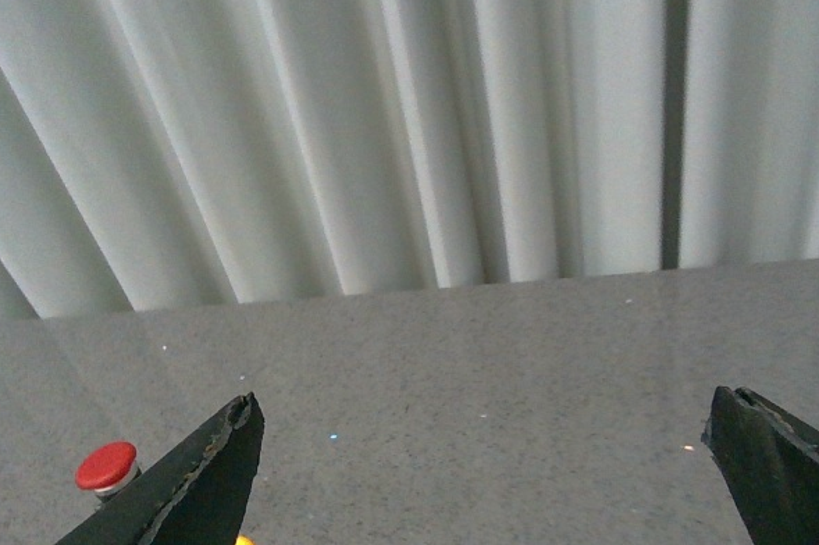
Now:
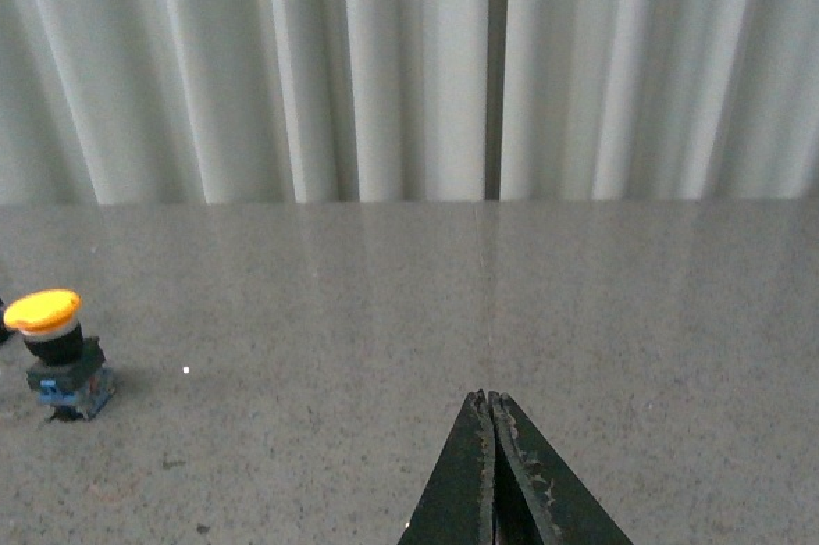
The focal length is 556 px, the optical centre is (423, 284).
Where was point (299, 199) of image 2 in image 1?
[443, 284]
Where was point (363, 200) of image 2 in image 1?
[515, 281]
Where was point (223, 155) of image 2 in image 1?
[357, 244]
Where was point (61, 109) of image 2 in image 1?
[194, 212]
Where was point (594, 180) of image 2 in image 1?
[807, 234]
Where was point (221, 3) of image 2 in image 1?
[343, 87]
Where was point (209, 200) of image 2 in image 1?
[347, 292]
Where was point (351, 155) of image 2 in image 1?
[496, 228]
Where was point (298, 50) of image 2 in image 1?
[431, 129]
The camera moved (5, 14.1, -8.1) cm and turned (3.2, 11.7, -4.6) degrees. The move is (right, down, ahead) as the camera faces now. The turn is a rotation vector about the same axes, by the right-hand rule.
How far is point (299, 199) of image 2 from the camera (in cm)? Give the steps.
Match in image 1: (443, 284)
Lens distortion: small
Without the rotation = (443, 284) rotated by (-3.2, -11.7, 4.6) degrees = (327, 312)
Shift in y = 312 − 199 = 113 px
Pixels from centre = 312 − 284 = 28 px
Depth = (focal length × move down − pixels from centre × move ahead) ÷ shift = (556 × 14.1 − 28 × (-8.1)) ÷ 113 = (7839.6 − (-226.8)) ÷ 113 = 8066.4 ÷ 113 = 71.4 cm
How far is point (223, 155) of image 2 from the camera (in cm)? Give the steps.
Match in image 1: (357, 244)
Lens distortion: small
Without the rotation = (357, 244) rotated by (-3.2, -11.7, 4.6) degrees = (240, 264)
Shift in y = 264 − 155 = 109 px
Pixels from centre = 264 − 284 = -20 px
Depth = (focal length × move down − pixels from centre × move ahead) ÷ shift = (556 × 14.1 − (-20) × (-8.1)) ÷ 109 = (7839.6 − 162) ÷ 109 = 7677.6 ÷ 109 = 70.4 cm
